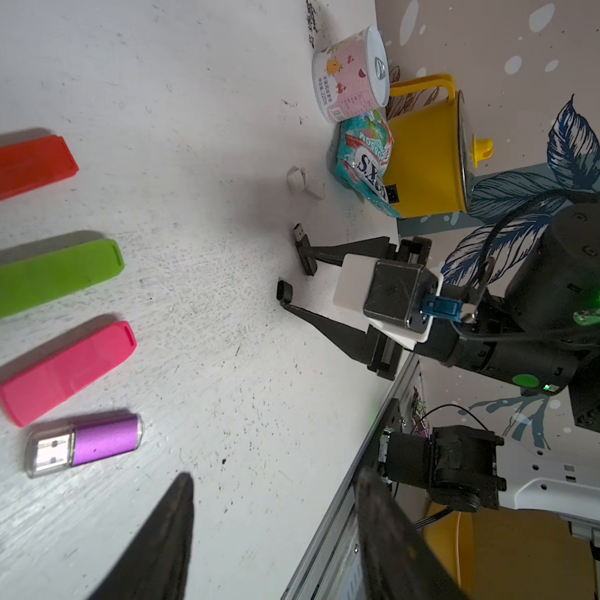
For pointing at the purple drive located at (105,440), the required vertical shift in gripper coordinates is down.
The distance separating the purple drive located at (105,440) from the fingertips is 10 centimetres.
